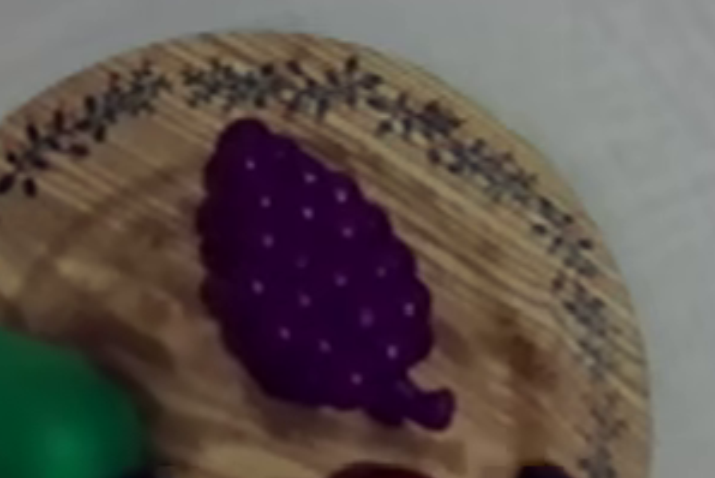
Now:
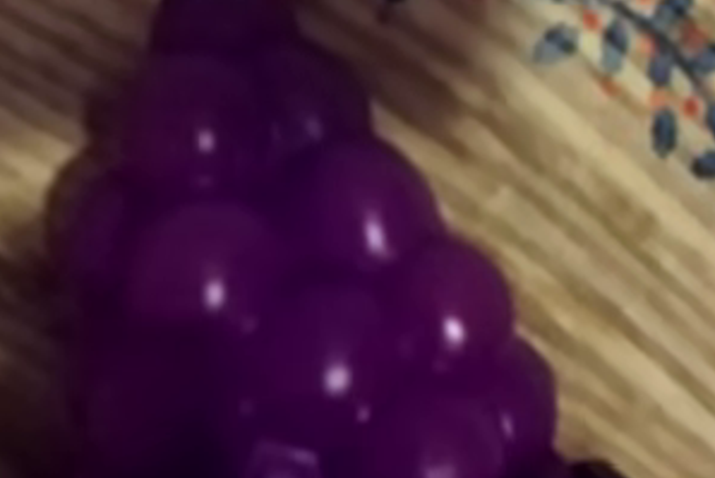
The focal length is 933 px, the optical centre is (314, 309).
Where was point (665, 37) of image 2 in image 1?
[428, 120]
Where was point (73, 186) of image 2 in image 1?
[207, 190]
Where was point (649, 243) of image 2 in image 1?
[436, 202]
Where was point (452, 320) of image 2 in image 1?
[338, 190]
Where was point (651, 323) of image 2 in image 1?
[443, 236]
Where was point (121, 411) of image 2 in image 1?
[238, 224]
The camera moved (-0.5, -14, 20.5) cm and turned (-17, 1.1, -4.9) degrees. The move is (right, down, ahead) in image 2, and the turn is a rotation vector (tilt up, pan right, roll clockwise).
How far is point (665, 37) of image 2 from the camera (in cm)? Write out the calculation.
Same point in image 1: (428, 120)
Lens distortion: too large to triangulate
Depth ~ 14.0 cm
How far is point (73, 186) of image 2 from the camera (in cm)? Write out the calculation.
Same point in image 1: (207, 190)
Lens distortion: too large to triangulate
Depth ~ 13.5 cm
